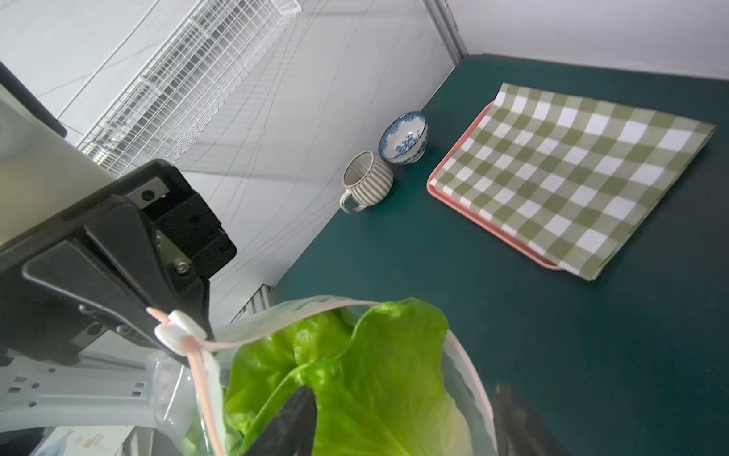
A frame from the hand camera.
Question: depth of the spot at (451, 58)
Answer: around 734 mm

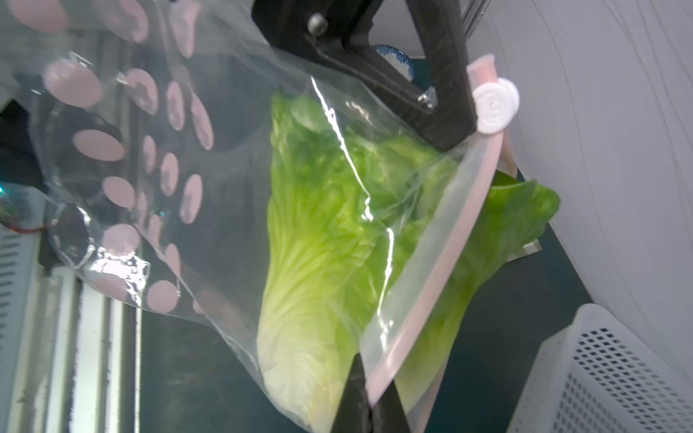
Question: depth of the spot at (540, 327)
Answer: around 450 mm

